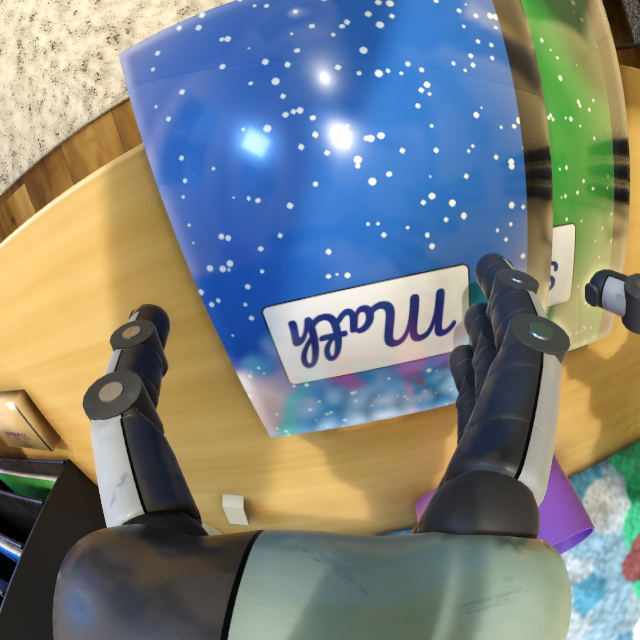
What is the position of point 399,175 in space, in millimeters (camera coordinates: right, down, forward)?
(35, -63, 132)

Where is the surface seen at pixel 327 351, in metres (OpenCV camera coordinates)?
(0.004, 0.017, 0.179)

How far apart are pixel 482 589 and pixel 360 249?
5.53 inches

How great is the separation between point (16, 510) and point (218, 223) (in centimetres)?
52.7

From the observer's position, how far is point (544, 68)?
0.104 meters

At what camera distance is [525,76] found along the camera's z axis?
4.03 inches

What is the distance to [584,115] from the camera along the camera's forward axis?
0.114m

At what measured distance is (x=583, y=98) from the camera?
0.357 ft

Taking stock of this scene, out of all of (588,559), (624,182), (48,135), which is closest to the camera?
(624,182)

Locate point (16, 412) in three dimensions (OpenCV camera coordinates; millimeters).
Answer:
(-303, 92, 221)

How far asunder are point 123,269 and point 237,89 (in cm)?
12.2

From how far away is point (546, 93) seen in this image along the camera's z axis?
0.366 ft

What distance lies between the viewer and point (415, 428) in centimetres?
24.0

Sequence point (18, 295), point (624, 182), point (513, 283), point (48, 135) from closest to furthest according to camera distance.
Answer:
point (513, 283) → point (624, 182) → point (18, 295) → point (48, 135)

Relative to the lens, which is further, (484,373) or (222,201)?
(222,201)

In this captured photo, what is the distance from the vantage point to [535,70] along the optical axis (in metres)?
0.100

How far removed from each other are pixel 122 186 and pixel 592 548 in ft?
1.818

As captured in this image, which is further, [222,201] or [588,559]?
[588,559]

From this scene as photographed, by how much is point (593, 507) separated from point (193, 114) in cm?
53.0

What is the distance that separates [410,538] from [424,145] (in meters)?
0.141

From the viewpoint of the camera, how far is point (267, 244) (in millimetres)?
148

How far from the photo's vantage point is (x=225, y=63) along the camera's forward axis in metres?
0.105

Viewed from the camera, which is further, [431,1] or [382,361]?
[382,361]
